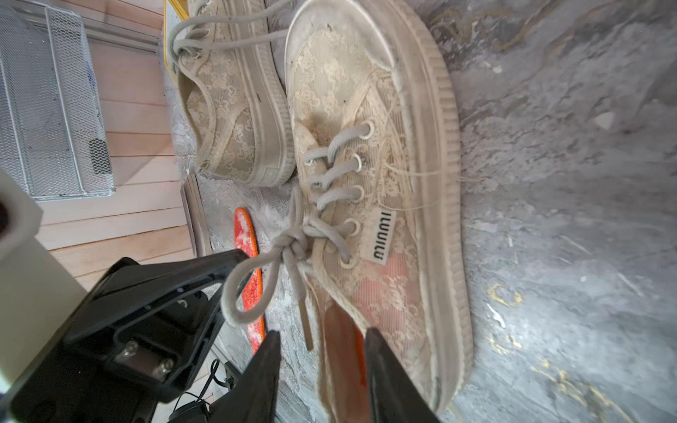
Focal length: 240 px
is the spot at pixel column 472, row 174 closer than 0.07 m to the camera No.
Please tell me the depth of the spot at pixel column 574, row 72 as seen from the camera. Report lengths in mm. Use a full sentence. Measured from the camera, the spot at pixel column 574, row 72 is 100 mm away.
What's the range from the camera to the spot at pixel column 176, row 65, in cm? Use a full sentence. The z-distance from the camera to the spot at pixel column 176, row 65 is 21.5 cm.
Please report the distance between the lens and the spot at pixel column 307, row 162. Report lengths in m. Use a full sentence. The spot at pixel column 307, row 162 has a depth from the camera of 0.147 m.
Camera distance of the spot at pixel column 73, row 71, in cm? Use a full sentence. The spot at pixel column 73, row 71 appears at a camera distance of 46.7 cm.
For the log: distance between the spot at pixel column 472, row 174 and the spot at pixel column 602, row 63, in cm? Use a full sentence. Measured in 3D, the distance from the spot at pixel column 472, row 174 to the spot at pixel column 602, row 63 is 6.0 cm.
